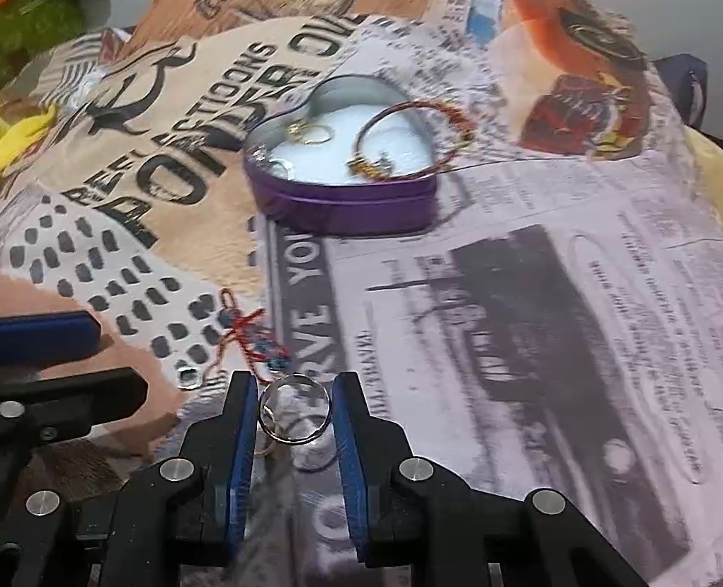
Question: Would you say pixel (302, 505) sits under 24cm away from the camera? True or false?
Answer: True

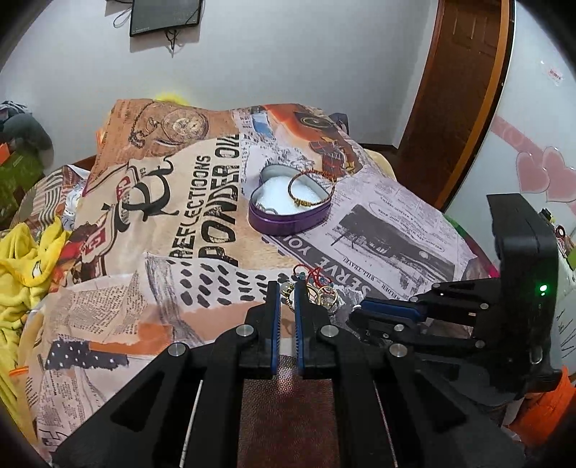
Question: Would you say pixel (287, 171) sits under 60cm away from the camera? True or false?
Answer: True

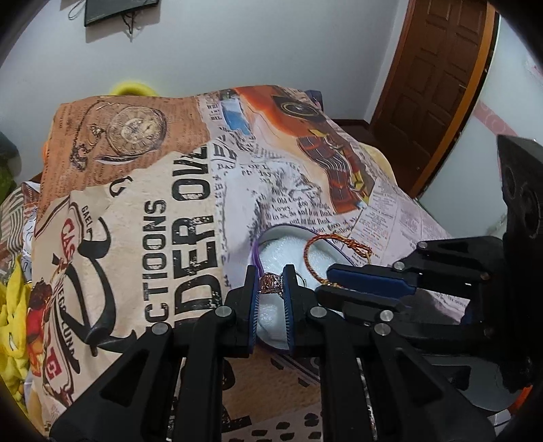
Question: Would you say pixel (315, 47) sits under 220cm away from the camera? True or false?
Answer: True

